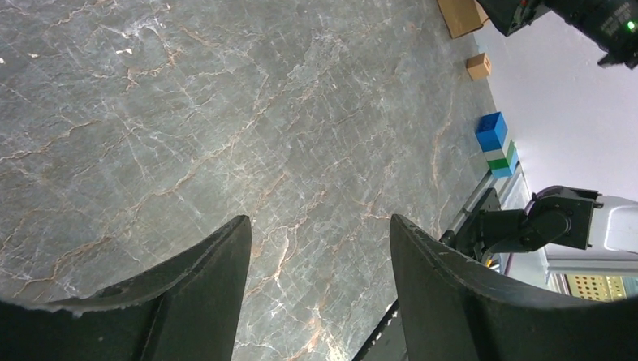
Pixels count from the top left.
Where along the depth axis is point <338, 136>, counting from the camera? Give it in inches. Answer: Its depth is about 13.2 inches.
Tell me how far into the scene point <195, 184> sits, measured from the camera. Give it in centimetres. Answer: Somewhere near 22.9 centimetres.
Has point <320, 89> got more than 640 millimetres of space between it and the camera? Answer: No.
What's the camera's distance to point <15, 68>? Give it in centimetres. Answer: 17.3 centimetres from the camera.
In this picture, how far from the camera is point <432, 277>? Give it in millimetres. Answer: About 95 millimetres.
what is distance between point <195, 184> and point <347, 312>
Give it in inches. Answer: 6.9 inches
